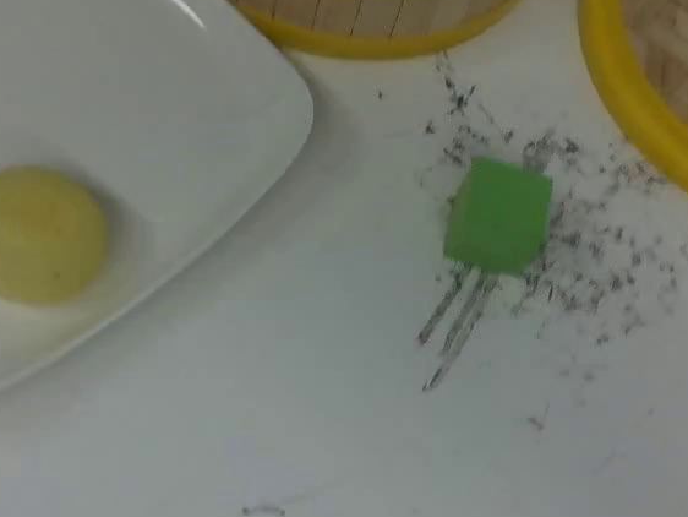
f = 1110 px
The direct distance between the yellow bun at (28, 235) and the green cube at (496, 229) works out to 0.17 m.
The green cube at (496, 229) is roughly 0.04 m across.
